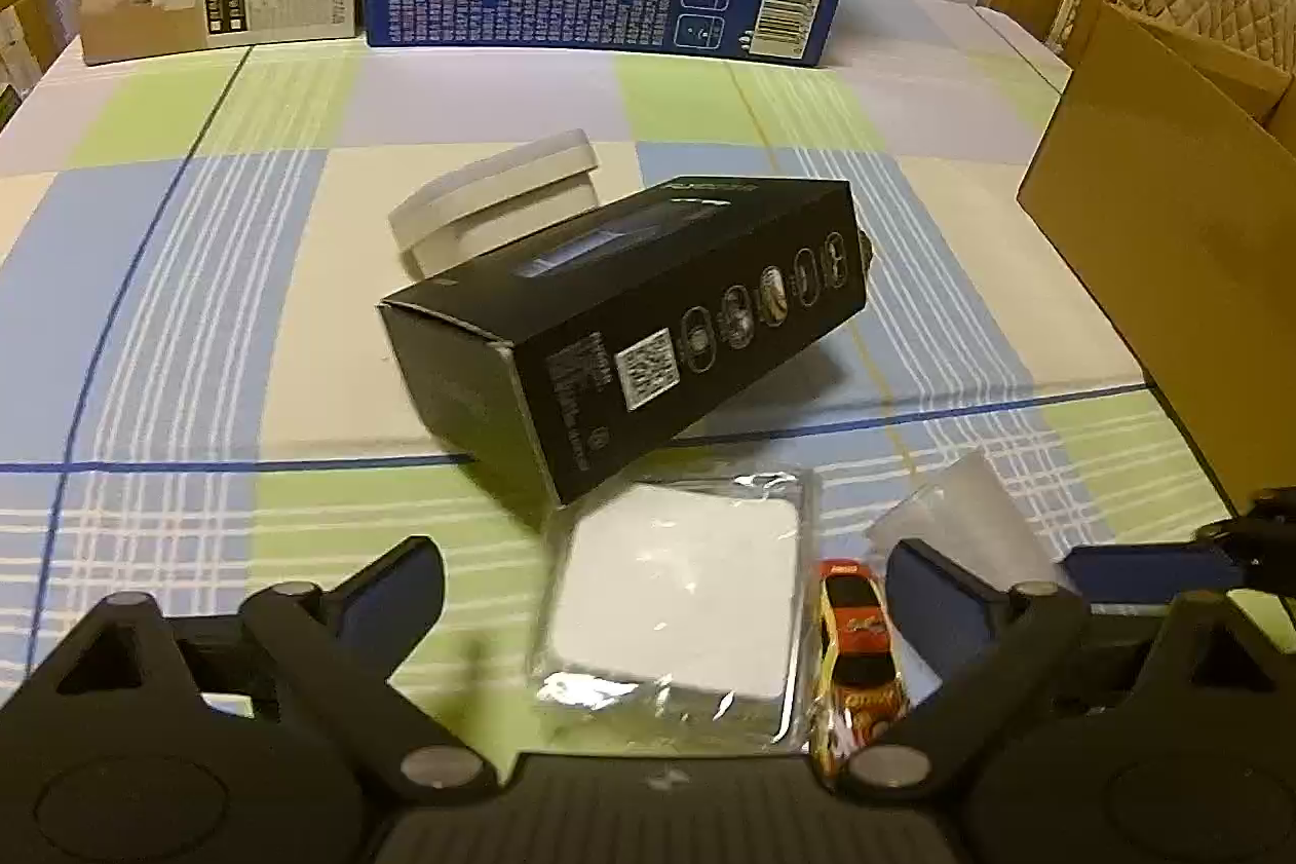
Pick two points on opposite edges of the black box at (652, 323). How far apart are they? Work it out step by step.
True size: about 14.5 cm
Endpoints: (424, 421), (858, 236)
Size in pixels = sqrt((858 - 424)^2 + (421 - 236)^2) = 472 px
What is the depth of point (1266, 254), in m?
0.240
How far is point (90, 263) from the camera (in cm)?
24.9
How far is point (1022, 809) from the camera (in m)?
0.051
